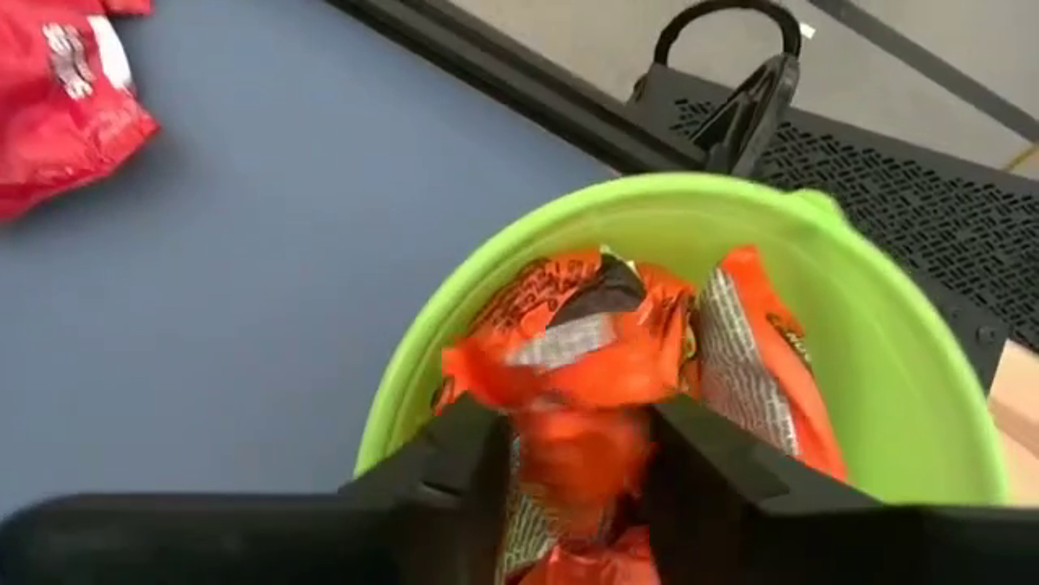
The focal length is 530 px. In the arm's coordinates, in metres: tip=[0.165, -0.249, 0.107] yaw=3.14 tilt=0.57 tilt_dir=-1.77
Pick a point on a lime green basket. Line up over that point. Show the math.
Lime green basket: pixel (900, 389)
Where the gripper would land: (574, 383)
Gap right in the image ≈ 0.085 m
Gap up in the image ≈ -0.001 m
Image right, in the arm's axes = (cos(yaw), sin(yaw)) = (cos(3.14), sin(3.14)) = (-1.000, 0.002)
Image up, in the arm's axes = (-sin(yaw), cos(yaw)) = (-0.002, -1.000)
Move = gap right * image right + gap up * image up = 0.085 * (-1.000, 0.002) + (-0.001) * (-0.002, -1.000) = (-0.085, 0.001) m
Goal = tip + move = (0.165, -0.249) + (-0.085, 0.001) = (0.080, -0.248) m
Distance to move = sqrt((-0.085)^2 + 0.001^2) = 0.085 m
Lined up to begin with (within 0.02 m)? 0.085 >= 0.02, so no
